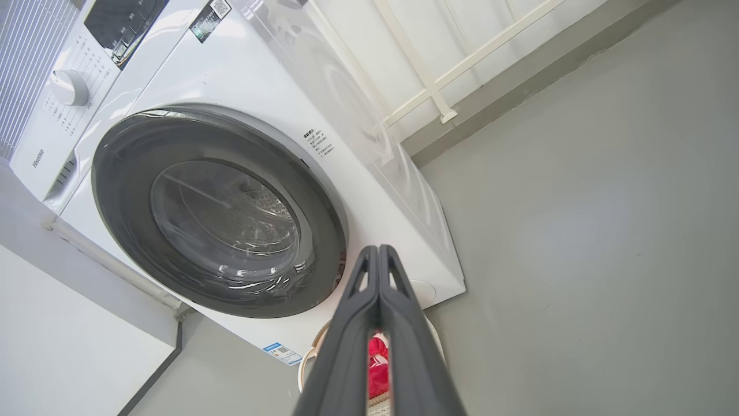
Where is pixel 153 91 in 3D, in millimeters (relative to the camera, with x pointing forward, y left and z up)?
(432, 334, 219)

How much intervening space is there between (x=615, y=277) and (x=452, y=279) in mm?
298

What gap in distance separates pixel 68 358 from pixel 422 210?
216.0cm

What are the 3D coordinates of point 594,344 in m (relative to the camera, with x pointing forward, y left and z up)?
(0.457, -0.376, -0.187)

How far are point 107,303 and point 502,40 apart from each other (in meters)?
2.48

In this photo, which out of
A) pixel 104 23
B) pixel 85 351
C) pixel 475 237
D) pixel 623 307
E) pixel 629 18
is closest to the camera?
pixel 104 23

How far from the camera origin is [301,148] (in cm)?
47.6

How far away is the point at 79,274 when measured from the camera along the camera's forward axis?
1658mm

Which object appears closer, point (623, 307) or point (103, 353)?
point (623, 307)

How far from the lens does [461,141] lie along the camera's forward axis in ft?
4.15

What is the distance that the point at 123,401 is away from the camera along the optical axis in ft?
5.45

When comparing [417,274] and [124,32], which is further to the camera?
[417,274]

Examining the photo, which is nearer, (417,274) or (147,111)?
(147,111)

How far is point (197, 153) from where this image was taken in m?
0.46

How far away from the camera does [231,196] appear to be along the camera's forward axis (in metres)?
0.58

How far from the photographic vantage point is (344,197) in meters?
0.53

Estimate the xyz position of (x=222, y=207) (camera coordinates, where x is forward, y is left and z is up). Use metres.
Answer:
(0.611, 0.314, 0.052)

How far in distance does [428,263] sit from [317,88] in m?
0.40

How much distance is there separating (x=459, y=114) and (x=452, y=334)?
1.06m

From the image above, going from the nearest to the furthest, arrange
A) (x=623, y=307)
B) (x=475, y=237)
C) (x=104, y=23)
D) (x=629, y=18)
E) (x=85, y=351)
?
(x=104, y=23) → (x=623, y=307) → (x=475, y=237) → (x=629, y=18) → (x=85, y=351)

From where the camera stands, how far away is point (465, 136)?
4.092 ft

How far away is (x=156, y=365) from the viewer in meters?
1.72

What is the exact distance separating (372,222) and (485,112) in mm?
932
